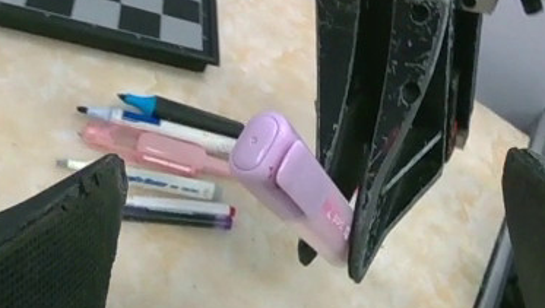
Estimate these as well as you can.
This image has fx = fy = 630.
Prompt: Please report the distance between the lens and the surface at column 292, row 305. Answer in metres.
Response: Roughly 0.429 metres

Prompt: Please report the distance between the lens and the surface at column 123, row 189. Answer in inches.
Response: Roughly 6.0 inches

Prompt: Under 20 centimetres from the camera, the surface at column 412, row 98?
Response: Nope

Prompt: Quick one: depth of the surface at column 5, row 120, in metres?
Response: Roughly 0.440 metres

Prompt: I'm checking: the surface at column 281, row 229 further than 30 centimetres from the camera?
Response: Yep

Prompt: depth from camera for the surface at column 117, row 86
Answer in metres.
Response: Roughly 0.502 metres

